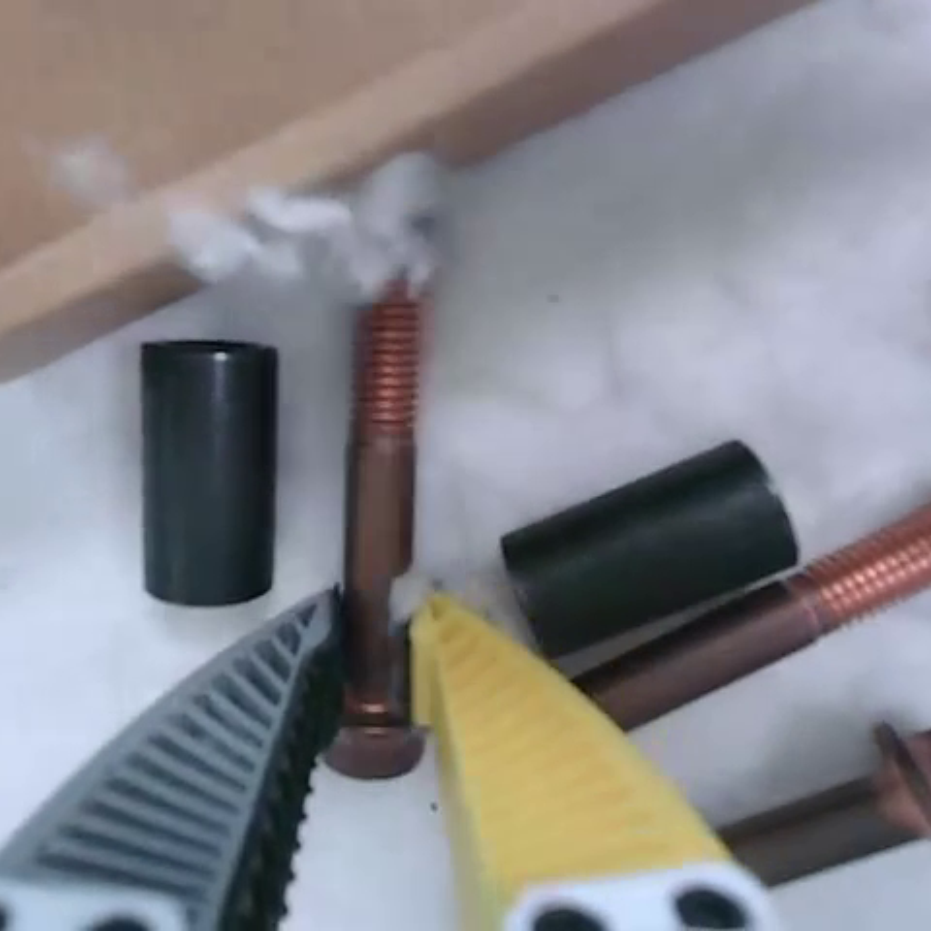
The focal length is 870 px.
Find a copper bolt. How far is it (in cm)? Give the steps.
Pixel: (385, 483)
Opposite edges: (373, 779), (405, 287)
Size in the image = sqrt((405 - 373)^2 + (779 - 287)^2) = 493 px
Actual size ≈ 6.9 cm
Distance = focal length * actual size / size in the image = 870 * 6.9 / 493 = 12.2 cm
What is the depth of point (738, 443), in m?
0.12
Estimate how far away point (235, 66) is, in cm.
11.9
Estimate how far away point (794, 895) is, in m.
0.14
